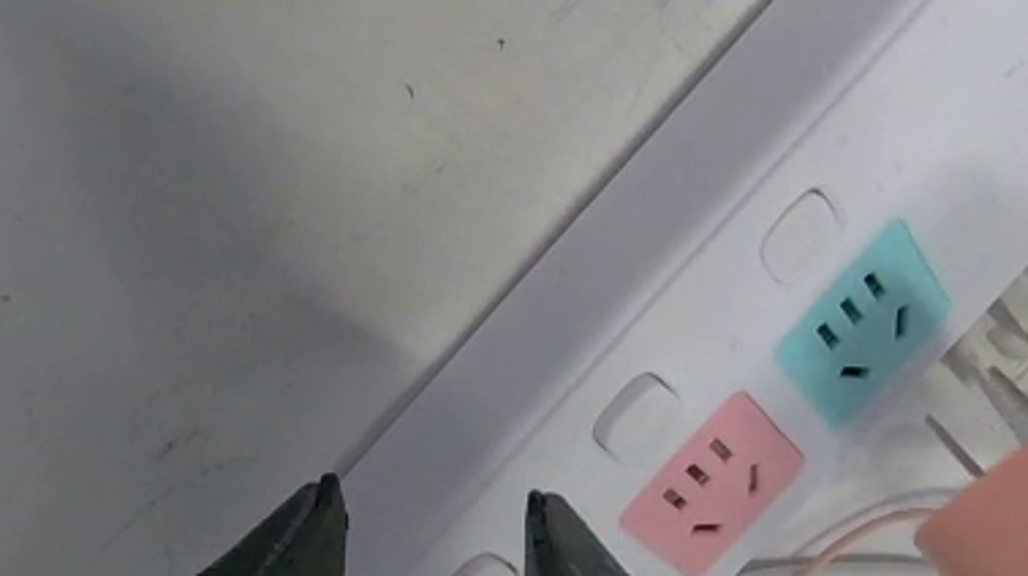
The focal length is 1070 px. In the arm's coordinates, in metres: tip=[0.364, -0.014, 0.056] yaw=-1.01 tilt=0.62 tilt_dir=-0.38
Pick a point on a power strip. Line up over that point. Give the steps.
Power strip: at (879, 153)
Spot straight below the gripper: (309, 369)
Gap right in the picture: about 0.092 m
Gap up in the picture: about 0.034 m
Picture right, in the arm's axes = (cos(yaw), sin(yaw)) = (cos(-1.01), sin(-1.01)) = (0.532, -0.847)
Picture up, in the arm's axes = (-sin(yaw), cos(yaw)) = (0.847, 0.532)
Move = gap right * picture right + gap up * picture up = 0.092 * (0.532, -0.847) + 0.034 * (0.847, 0.532) = (0.078, -0.060) m
Target = tip + move = (0.364, -0.014) + (0.078, -0.060) = (0.442, -0.074) m
Length of the move = sqrt(0.078^2 + (-0.060)^2) = 0.098 m
Lined up before moving (within 0.02 m)? 0.098 >= 0.02, so no
